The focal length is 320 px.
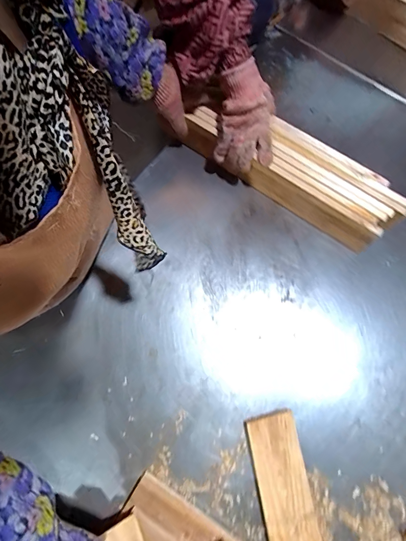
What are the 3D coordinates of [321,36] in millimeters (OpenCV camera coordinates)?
(310, -615, 830)

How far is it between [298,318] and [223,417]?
22.1cm

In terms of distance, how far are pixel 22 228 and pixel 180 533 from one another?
49.7 centimetres

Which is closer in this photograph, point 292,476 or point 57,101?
point 57,101

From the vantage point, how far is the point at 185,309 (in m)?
0.59

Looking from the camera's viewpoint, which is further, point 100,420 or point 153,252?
point 100,420

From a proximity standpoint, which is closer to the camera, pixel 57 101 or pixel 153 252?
pixel 57 101

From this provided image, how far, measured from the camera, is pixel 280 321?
588 millimetres

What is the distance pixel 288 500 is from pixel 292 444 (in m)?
0.08

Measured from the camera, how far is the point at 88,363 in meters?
0.56

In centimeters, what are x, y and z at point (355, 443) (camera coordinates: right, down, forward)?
(25.5, 29.0, 52.9)

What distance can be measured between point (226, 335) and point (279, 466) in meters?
0.22

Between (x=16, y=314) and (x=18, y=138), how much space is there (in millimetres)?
143

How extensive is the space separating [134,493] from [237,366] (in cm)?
25.4

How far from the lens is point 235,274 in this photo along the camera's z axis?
0.61 metres

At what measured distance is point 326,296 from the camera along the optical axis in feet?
1.98

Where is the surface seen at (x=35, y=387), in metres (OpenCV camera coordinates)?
(-0.289, 0.203, 0.544)

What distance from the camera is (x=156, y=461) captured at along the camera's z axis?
0.52 metres

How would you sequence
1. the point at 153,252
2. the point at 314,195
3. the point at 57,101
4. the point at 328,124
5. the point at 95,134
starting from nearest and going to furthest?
the point at 57,101 < the point at 95,134 < the point at 153,252 < the point at 314,195 < the point at 328,124

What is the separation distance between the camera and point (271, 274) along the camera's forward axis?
0.61 meters

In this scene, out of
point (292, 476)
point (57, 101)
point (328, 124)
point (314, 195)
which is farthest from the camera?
point (328, 124)

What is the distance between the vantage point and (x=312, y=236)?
621mm

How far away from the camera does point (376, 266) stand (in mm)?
616
